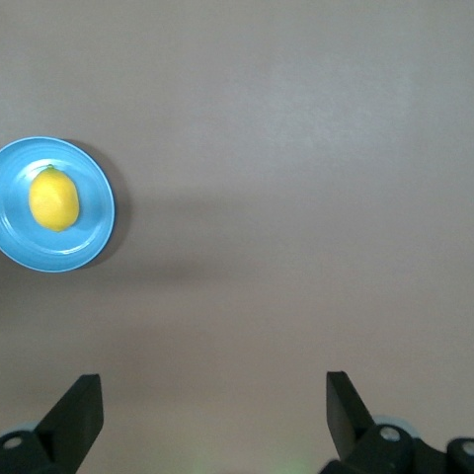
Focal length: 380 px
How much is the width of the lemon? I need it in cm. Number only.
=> 7.5
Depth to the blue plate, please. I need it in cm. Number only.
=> 57.1
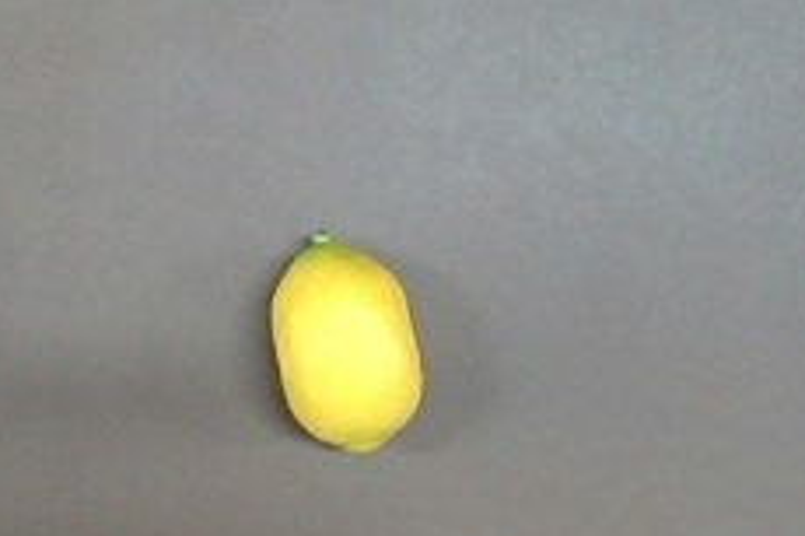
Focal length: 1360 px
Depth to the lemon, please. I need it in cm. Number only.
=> 54.1
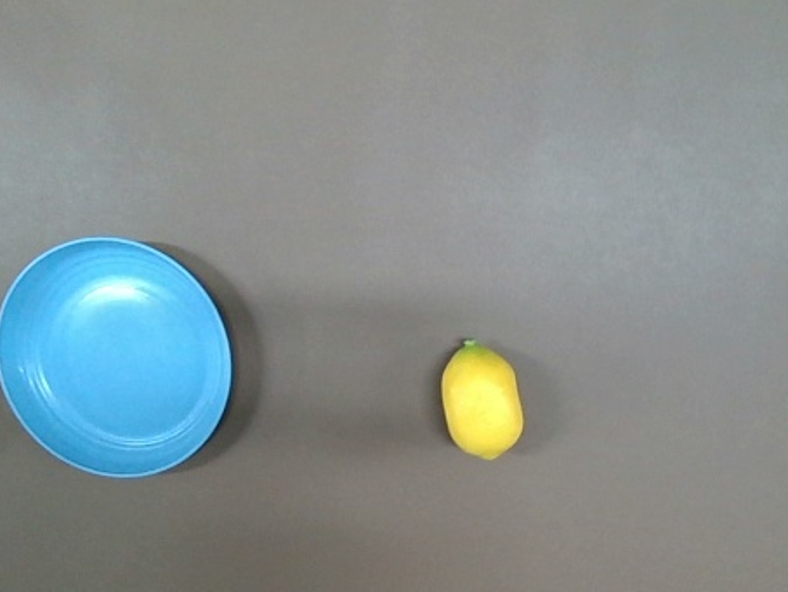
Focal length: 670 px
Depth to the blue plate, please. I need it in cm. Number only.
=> 55.2
